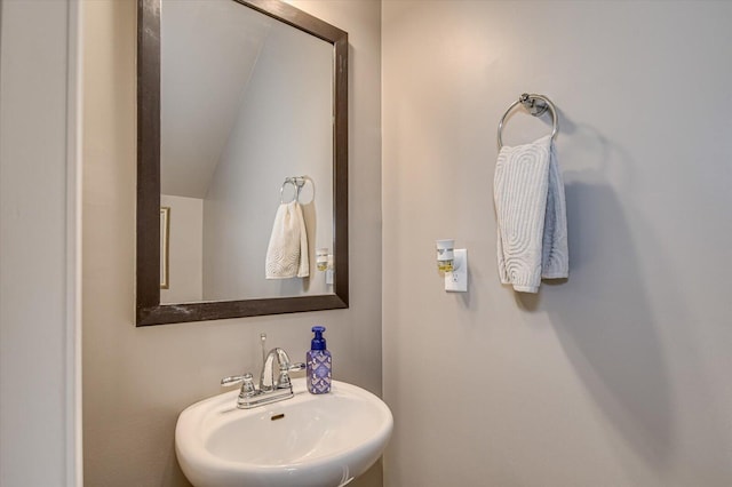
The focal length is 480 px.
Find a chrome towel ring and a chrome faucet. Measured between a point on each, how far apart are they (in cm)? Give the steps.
Chrome towel ring: pixel (534, 110), depth ~ 122.4 cm
Chrome faucet: pixel (268, 380), depth ~ 122.4 cm
Gap in the image plane ~ 97.6 cm
Depth gap = 122.4 - 122.4 = 0.0 cm
Distance = sqrt(gap in the image plane**2 + depth gap**2) = sqrt(97.6**2 + 0.0**2) = 97.6 cm
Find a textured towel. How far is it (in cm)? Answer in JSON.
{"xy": [531, 215], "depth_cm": 110.3}
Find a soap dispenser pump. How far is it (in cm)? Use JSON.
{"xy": [318, 364], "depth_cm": 126.8}
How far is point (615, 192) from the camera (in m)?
1.094
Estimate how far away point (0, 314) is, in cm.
50.2
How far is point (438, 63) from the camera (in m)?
1.446
